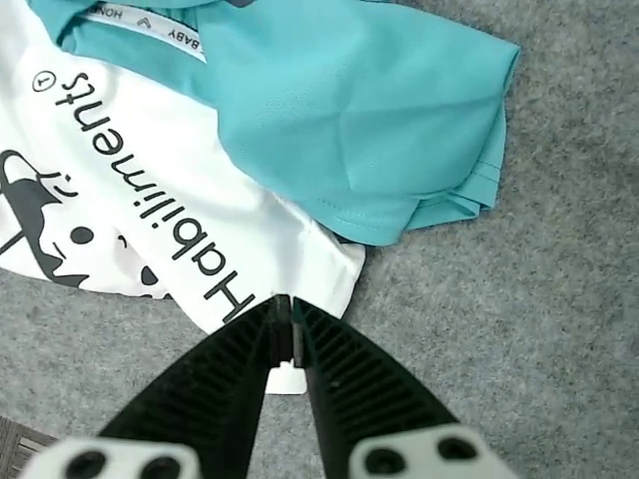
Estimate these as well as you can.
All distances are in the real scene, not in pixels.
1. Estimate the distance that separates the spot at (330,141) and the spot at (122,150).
3.9in
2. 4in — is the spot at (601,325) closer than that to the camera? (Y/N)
N
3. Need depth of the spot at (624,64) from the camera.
8.5in
